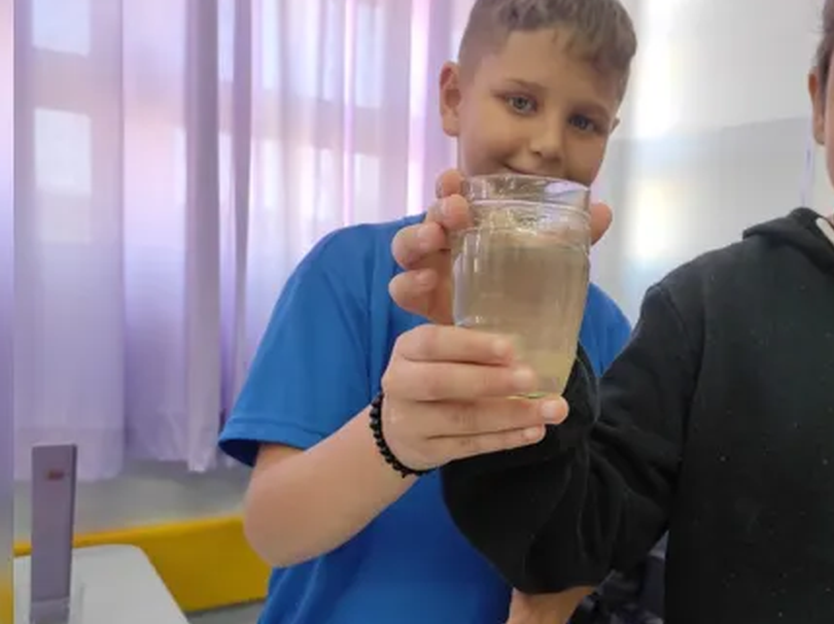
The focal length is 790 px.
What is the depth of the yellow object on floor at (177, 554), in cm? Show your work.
Opposite edges: (74, 544), (242, 523)
Physical size ≈ 17.4 cm
Size in pixels = √((242 − 74)² + (544 − 523)²) = 169 px
Depth = focal length × physical size ÷ size in pixels = 790 × 17.4 ÷ 169 = 81.3 cm
